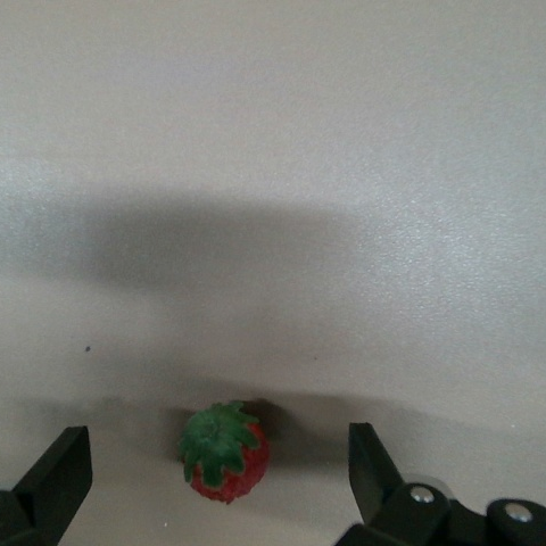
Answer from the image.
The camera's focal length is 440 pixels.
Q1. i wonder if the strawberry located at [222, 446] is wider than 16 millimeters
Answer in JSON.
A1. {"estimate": true}

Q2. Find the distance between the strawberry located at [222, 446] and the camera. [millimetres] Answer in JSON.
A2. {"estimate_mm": 144}

